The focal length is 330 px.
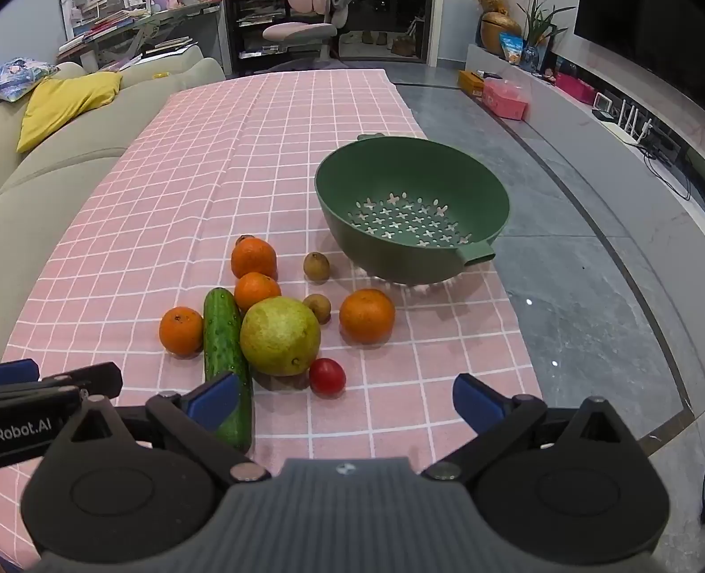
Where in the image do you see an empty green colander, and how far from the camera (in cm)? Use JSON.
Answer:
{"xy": [490, 192], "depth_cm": 33.9}

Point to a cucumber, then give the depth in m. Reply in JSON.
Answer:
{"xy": [224, 347], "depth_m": 0.247}

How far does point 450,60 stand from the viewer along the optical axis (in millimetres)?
2380

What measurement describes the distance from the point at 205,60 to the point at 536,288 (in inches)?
65.29

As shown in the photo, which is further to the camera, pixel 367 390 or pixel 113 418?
pixel 367 390

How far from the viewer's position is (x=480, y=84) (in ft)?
5.97

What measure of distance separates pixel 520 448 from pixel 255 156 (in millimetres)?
539

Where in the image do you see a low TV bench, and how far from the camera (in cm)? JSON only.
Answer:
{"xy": [589, 154], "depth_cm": 122.8}

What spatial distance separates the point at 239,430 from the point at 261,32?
9.655 ft

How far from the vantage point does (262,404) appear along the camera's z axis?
0.26 metres

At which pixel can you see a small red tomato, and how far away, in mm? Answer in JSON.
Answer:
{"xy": [327, 375], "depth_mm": 249}

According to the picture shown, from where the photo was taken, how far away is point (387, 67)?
233.5 centimetres

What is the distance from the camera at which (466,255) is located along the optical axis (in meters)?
0.25

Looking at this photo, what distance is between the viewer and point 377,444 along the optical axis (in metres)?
0.24

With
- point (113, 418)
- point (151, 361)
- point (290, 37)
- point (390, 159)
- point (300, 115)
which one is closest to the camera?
point (113, 418)

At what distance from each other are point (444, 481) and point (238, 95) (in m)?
0.91

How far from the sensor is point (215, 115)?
64.5 centimetres

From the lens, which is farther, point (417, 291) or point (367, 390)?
point (417, 291)

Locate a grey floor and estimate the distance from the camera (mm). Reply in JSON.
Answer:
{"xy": [596, 286], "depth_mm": 874}

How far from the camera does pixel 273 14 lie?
74.89 inches

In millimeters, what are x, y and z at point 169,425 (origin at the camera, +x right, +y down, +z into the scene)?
(-44, 33, 67)

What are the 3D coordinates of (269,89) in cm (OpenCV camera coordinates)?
(-21.6, -51.9, 74.7)

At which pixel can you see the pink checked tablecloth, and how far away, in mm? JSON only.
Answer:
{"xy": [173, 184], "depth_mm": 463}
